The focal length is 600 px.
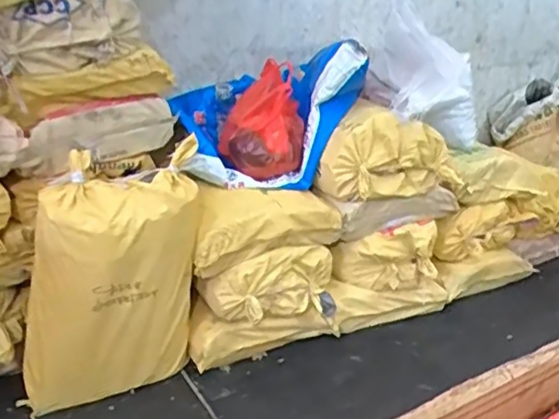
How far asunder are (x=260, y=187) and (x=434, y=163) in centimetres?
51.4

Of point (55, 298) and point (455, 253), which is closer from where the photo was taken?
point (55, 298)

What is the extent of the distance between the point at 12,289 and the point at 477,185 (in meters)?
1.40

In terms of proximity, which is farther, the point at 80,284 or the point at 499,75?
the point at 499,75

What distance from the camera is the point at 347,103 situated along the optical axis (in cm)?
169.1

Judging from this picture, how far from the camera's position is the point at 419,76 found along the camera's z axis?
167.4 cm

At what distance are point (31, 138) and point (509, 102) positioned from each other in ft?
6.62

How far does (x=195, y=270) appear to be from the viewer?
1.54 m

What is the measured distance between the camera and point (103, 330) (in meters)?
1.50

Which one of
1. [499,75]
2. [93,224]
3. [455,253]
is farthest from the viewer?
[499,75]

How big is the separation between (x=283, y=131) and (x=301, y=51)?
0.44 m

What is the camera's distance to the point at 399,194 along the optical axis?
177.2 cm

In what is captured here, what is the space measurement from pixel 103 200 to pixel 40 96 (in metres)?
0.29

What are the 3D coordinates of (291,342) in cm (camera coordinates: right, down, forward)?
(3.8, 40.7, 181.8)

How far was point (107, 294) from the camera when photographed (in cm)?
144.5

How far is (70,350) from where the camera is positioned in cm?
149.9

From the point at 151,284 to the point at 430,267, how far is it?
0.89 metres

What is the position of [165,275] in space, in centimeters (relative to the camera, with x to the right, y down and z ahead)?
(-28.1, 16.4, 148.1)

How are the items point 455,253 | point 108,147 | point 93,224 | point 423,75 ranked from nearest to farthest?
point 93,224 < point 108,147 < point 423,75 < point 455,253

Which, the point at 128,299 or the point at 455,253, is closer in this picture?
the point at 128,299

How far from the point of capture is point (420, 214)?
1.83 meters

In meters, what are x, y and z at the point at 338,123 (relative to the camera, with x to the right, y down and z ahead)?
(0.168, -0.246, 1.698)

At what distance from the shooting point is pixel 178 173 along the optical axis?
1495mm
